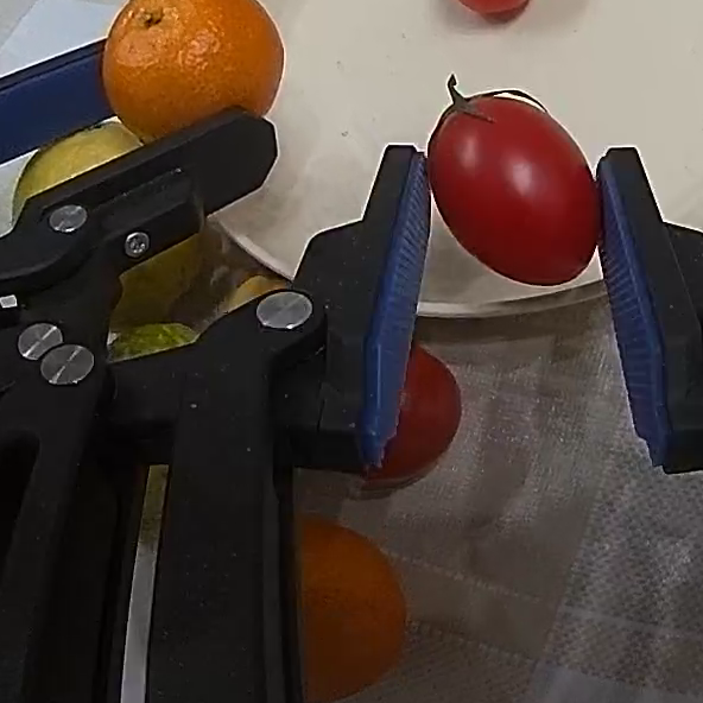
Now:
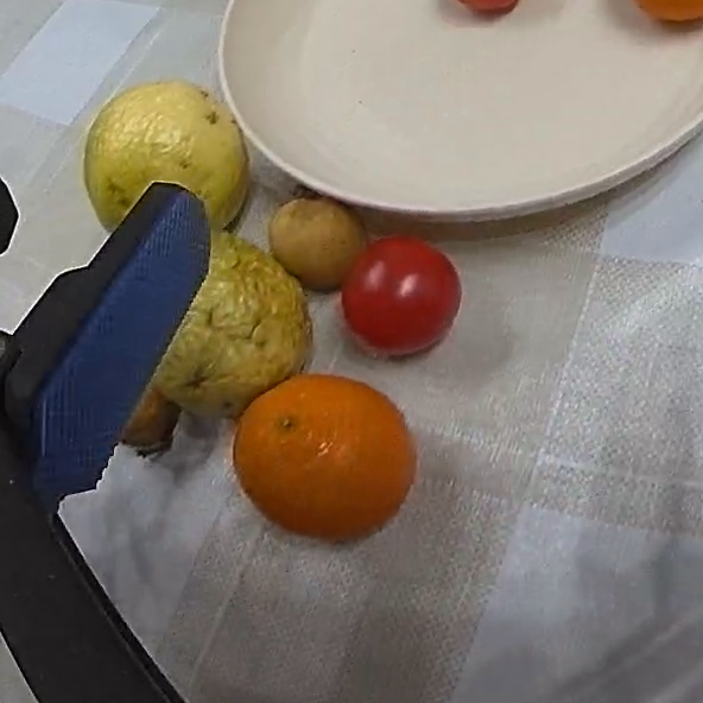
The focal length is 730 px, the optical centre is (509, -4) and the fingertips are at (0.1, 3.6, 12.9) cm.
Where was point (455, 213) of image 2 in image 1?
[460, 306]
